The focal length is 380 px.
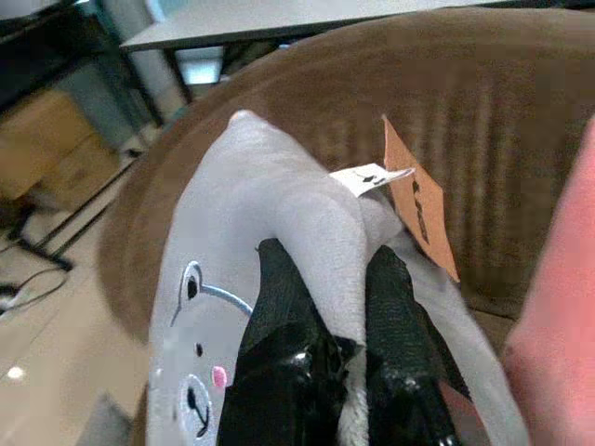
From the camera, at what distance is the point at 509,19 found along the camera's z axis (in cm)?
44.2

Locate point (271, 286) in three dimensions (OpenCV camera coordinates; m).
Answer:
(-0.005, 0.012, 0.066)

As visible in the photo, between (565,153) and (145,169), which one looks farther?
(145,169)

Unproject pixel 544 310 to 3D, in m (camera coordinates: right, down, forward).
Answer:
(0.216, 0.080, 0.330)

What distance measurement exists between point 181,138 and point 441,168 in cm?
35.3

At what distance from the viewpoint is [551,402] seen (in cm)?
30.7

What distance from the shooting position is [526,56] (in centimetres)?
41.5

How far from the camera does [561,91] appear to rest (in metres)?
0.396

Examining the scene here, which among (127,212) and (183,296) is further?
(127,212)

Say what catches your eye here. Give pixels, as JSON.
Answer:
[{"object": "paper tag", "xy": [416, 210]}]

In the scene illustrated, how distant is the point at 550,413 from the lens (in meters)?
0.307

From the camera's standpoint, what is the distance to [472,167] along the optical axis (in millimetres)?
457

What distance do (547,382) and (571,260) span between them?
0.103 meters

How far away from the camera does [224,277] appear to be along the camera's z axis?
0.132 meters

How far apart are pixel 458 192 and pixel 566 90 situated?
0.498 ft

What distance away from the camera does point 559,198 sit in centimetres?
41.7

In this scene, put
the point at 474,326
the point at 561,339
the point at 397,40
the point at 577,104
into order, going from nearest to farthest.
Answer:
the point at 474,326 → the point at 561,339 → the point at 577,104 → the point at 397,40

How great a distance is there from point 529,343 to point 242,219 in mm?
336
